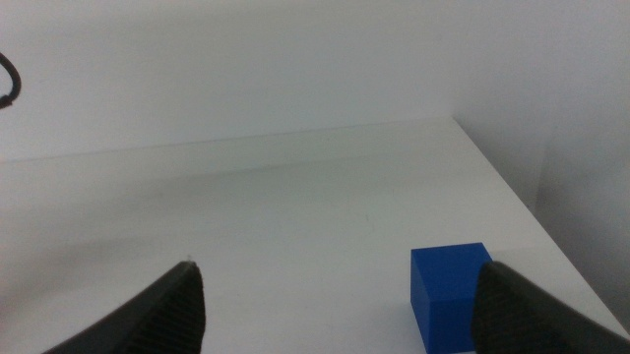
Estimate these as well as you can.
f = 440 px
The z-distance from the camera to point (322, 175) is 52.7 cm.
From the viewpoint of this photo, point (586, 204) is 56.9 cm away.
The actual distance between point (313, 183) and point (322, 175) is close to 2.1 cm.
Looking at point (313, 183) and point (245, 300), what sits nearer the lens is point (245, 300).
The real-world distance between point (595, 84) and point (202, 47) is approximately 48.4 cm.
